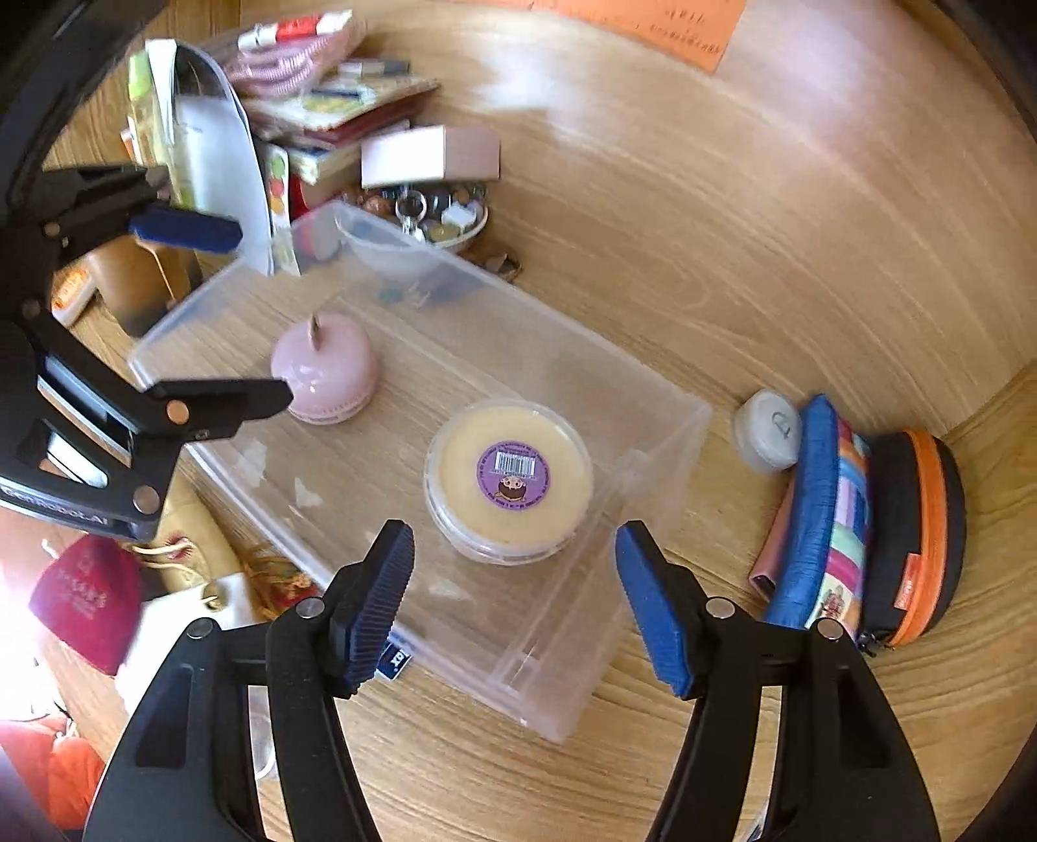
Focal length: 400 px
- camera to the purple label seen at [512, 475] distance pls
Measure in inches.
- About 6.5 inches.
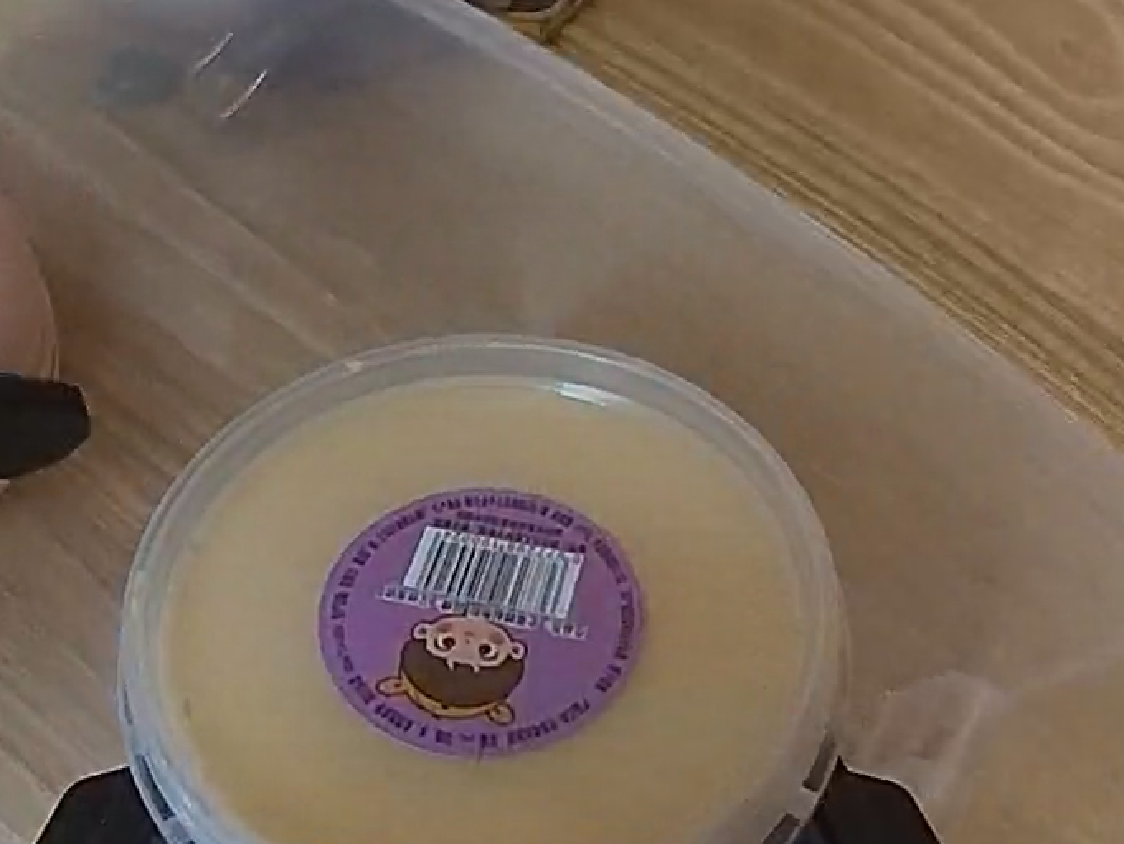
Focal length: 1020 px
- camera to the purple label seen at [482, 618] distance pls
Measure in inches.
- About 3.5 inches.
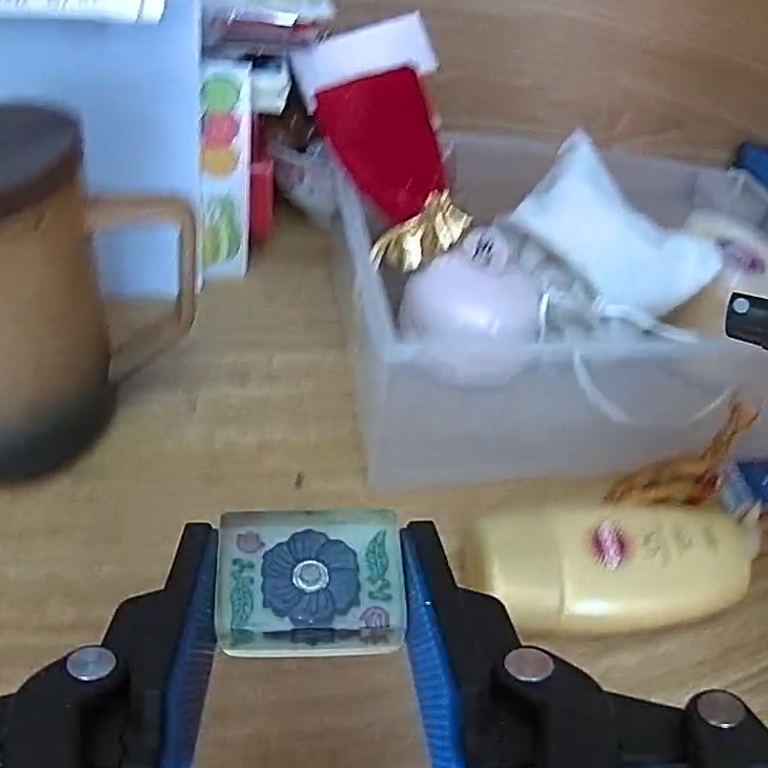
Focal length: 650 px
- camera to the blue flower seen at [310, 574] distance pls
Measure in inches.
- About 4.3 inches.
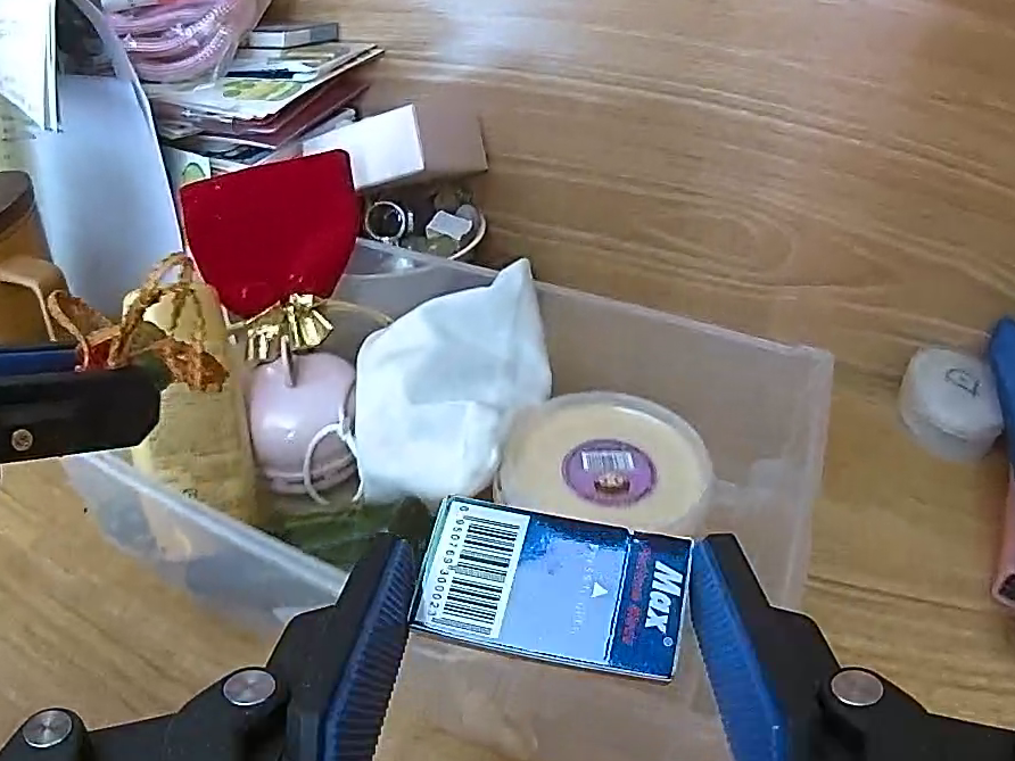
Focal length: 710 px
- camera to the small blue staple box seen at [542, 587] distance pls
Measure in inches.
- About 4.6 inches.
